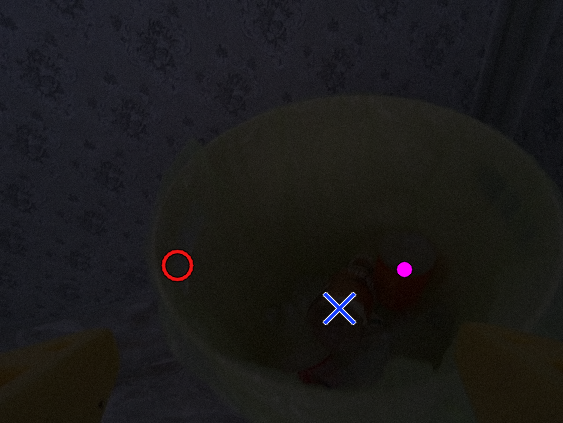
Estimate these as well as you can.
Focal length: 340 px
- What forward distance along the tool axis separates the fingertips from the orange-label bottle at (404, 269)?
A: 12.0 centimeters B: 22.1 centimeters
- B
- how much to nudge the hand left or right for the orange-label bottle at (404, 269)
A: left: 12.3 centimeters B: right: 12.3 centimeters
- B
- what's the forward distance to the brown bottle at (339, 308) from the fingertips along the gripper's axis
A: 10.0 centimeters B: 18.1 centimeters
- B
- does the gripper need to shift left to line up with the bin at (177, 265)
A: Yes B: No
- A
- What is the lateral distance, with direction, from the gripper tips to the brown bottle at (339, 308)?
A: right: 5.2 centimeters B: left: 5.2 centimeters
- A
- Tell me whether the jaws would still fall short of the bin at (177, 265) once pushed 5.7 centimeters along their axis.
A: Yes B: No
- A
